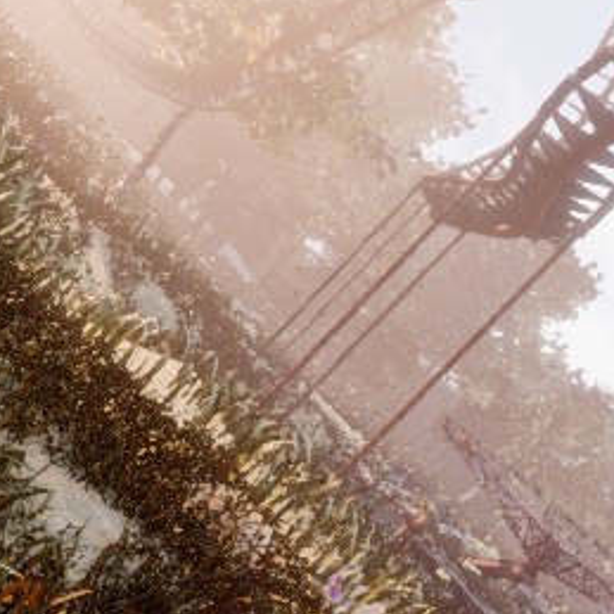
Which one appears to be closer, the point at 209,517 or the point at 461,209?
the point at 209,517

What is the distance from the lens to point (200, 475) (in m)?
9.17

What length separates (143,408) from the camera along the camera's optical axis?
31.7ft

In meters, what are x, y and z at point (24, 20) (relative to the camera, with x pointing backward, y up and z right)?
(-59.91, 24.60, -24.04)

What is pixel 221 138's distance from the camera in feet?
250

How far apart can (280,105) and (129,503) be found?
29117 mm

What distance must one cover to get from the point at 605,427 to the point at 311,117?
66.1 m

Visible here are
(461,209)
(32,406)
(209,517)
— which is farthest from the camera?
(461,209)

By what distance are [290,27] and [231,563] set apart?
2724 centimetres

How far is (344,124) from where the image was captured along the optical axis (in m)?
36.5

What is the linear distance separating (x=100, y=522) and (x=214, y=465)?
9.47 feet

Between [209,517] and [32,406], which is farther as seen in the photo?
[209,517]

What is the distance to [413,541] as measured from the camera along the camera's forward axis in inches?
879

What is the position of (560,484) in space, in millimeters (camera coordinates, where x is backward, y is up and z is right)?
(-80682, -16537, 22855)

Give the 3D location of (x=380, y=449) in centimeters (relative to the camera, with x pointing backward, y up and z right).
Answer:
(-4546, -788, 363)

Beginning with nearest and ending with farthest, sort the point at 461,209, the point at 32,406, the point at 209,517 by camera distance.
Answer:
the point at 32,406
the point at 209,517
the point at 461,209

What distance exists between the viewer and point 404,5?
113 ft

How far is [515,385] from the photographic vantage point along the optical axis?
8433cm

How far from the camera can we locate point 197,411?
539 inches

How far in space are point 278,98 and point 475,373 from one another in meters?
49.6

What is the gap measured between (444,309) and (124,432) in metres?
73.9

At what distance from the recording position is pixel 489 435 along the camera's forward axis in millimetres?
69553
